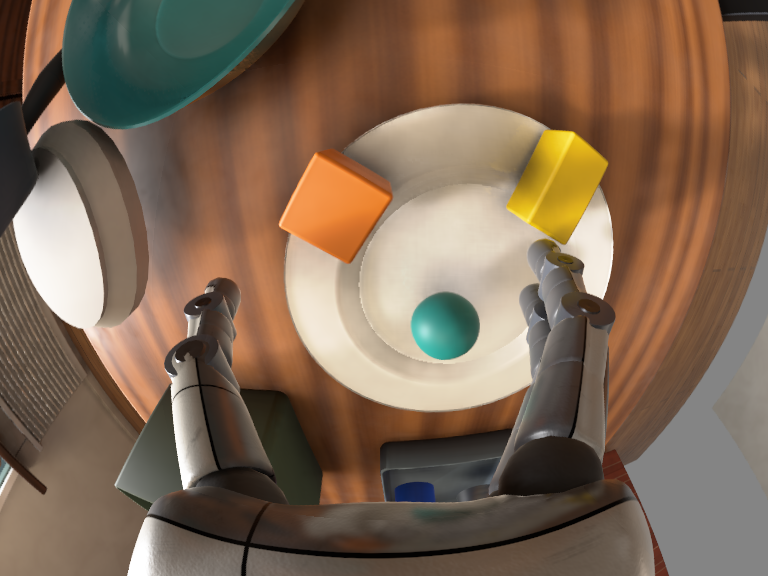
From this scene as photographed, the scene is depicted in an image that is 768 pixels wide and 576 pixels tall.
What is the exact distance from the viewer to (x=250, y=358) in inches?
8.70

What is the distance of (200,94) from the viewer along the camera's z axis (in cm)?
8.3

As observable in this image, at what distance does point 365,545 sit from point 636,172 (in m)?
0.248

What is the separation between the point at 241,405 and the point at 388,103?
0.495 ft

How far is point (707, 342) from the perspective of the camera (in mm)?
1301

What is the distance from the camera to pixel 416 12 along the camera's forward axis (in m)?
0.108

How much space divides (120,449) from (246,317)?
106.41 inches

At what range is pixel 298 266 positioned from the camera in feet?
0.534

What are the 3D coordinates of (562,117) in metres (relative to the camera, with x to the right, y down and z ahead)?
(0.107, -0.103, 0.135)

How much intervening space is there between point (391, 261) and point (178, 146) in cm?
15.6

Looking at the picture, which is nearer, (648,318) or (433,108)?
(433,108)

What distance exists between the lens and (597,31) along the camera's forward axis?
101mm

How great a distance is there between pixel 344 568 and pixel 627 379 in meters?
0.385

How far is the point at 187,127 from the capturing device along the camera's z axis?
0.134 meters

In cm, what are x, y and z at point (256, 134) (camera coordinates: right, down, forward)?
(-7.2, -8.7, 14.1)

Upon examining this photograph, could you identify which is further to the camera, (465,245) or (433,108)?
(465,245)

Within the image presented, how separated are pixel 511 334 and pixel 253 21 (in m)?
0.263

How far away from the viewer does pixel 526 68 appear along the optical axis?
0.399ft

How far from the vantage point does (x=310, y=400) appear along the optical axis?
246mm

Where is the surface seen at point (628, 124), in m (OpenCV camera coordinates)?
(0.167, -0.112, 0.130)

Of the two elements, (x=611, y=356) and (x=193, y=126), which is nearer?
(x=193, y=126)
